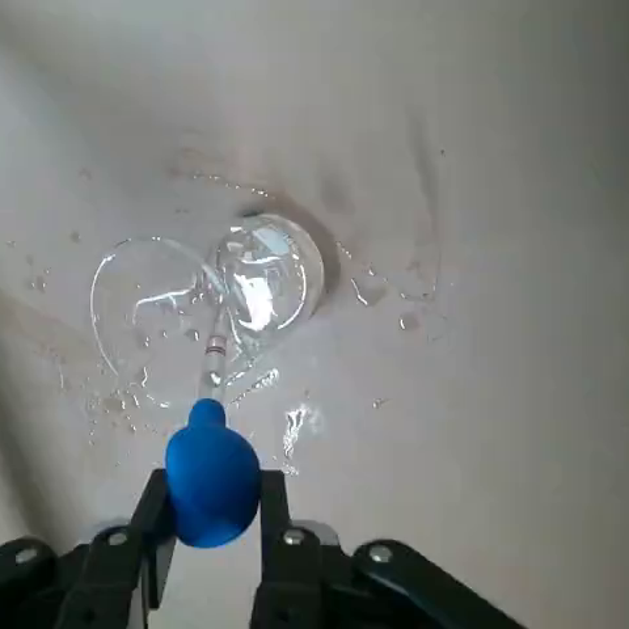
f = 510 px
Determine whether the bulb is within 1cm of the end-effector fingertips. nope
